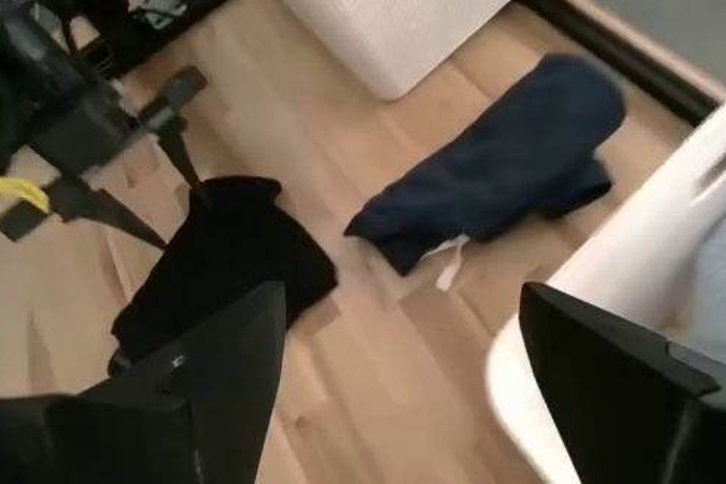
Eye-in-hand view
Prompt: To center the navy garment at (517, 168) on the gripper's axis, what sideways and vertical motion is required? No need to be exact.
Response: 10 cm right / 3 cm down

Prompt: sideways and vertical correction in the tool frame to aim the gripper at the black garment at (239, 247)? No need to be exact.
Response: 13 cm left / 13 cm down

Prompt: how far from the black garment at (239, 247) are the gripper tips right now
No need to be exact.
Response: 36 cm

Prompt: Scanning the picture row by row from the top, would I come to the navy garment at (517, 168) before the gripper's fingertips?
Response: yes

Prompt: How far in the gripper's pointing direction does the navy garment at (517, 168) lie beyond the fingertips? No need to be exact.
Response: 25 cm

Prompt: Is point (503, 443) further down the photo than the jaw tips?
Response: yes

